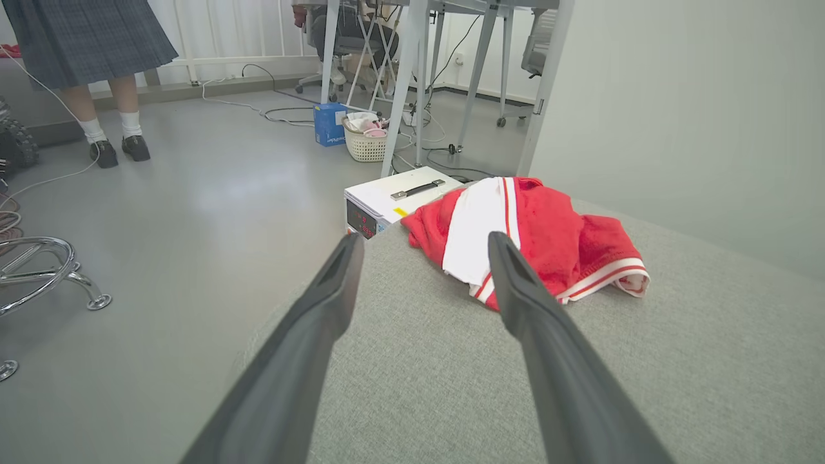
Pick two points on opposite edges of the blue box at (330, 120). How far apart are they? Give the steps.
Real size ≈ 21.5 cm
Edge pixels: (330, 103), (330, 145)
Size in the image = 145 − 103 = 42 px
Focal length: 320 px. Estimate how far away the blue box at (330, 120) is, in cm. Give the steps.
Distance = focal length × real size ÷ size in the image = 320 × 21.5 ÷ 42 = 163.8 cm
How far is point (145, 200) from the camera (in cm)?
117.7
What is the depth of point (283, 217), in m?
1.12
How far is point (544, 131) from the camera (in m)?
0.74
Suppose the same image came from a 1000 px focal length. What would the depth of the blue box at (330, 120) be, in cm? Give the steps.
Distance = focal length × real size ÷ size in the image = 1000 × 21.5 ÷ 42 = 511.9 cm
